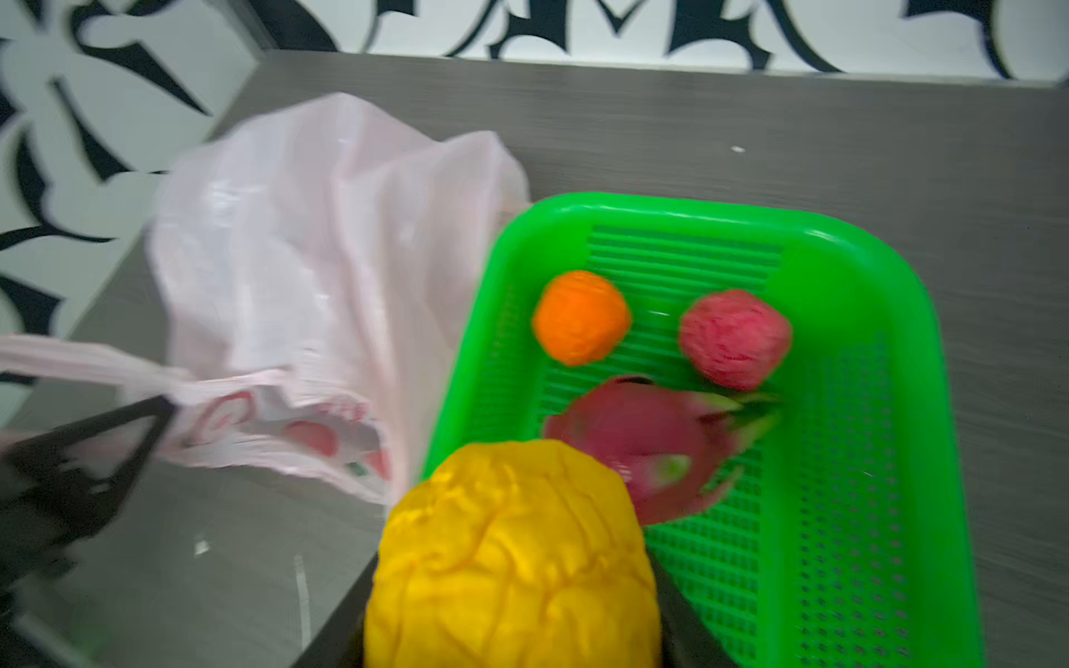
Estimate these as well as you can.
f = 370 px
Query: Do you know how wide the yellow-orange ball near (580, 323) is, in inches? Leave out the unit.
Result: 2.7
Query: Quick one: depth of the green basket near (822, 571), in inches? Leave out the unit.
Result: 9.0
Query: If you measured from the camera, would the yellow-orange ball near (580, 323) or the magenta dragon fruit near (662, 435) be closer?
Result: magenta dragon fruit
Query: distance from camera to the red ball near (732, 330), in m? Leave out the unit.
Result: 0.261
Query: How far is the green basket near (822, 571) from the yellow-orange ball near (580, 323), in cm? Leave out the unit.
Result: 20.5
